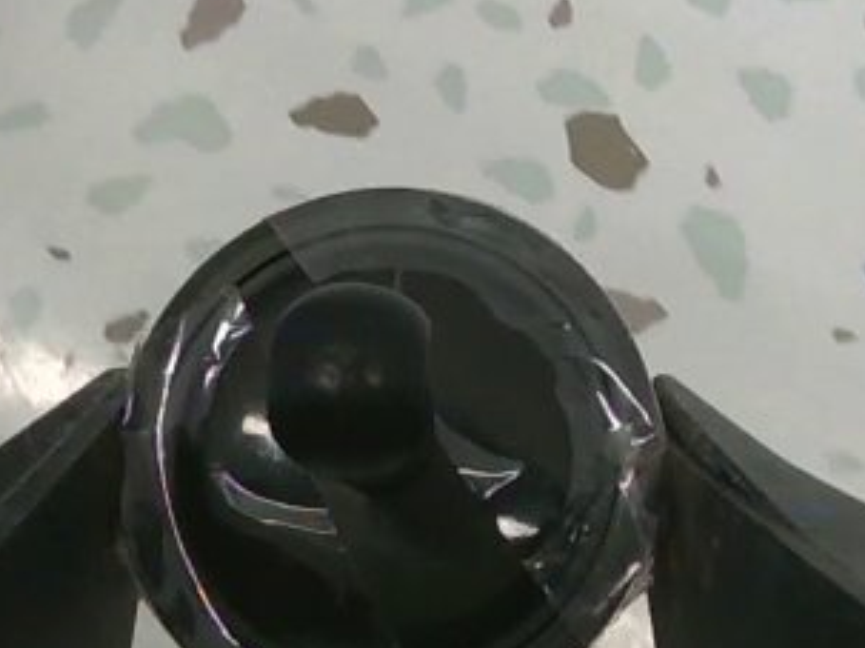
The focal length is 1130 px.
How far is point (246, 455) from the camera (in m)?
0.123
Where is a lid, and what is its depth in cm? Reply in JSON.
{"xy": [395, 415], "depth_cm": 9.8}
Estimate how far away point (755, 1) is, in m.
0.269
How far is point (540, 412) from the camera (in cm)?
12.4
